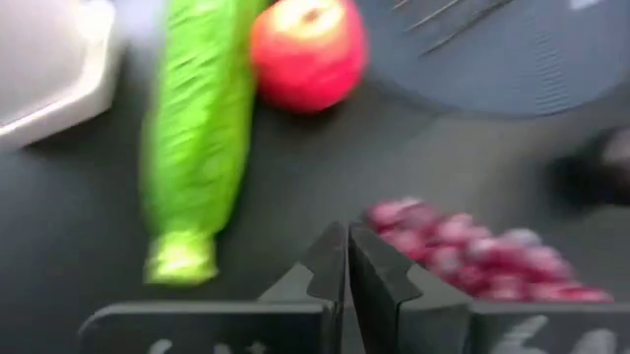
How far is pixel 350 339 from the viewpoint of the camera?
0.206 metres

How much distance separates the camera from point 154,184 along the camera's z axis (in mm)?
178

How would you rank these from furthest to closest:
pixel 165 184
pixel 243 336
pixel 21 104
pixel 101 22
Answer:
pixel 101 22 > pixel 21 104 > pixel 165 184 > pixel 243 336

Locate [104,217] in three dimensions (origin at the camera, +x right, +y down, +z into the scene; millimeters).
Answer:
(-145, 26, 215)

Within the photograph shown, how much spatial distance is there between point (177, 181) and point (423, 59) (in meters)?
0.214

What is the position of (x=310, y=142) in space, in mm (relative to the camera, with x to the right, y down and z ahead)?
(-6, -29, 241)

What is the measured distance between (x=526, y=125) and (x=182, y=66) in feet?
0.857

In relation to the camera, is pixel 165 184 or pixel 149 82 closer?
pixel 165 184

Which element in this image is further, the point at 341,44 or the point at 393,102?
the point at 393,102

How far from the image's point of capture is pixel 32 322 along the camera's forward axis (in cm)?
19.6

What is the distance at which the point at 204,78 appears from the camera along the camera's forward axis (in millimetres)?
189

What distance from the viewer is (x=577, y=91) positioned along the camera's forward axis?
26.9 cm

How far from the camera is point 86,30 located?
230 millimetres

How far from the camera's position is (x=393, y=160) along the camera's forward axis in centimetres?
24.1

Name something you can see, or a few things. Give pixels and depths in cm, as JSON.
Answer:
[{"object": "grapes", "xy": [472, 250], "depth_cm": 18.4}]

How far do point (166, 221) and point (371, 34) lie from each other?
21.6 centimetres

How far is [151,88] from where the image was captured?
24.3 cm

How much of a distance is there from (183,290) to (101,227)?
71 millimetres
